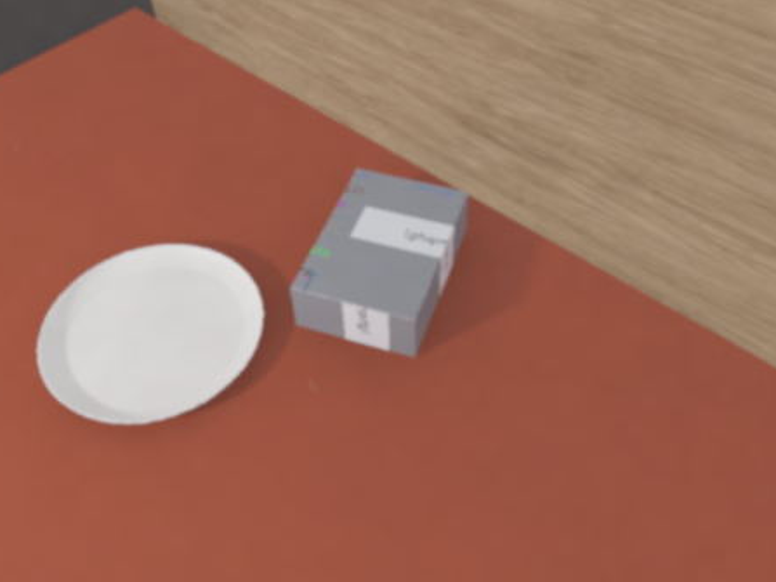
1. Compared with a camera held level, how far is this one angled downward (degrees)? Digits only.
50
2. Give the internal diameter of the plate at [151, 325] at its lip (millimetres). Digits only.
150
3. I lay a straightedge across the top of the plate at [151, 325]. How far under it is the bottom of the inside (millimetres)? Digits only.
9
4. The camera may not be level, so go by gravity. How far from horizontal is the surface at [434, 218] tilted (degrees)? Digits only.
0
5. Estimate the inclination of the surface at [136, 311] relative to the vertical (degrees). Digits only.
90
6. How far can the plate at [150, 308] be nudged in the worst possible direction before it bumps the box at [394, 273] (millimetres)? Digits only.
22
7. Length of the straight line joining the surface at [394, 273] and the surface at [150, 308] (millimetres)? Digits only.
178
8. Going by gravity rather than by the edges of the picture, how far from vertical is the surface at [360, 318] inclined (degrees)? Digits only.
0
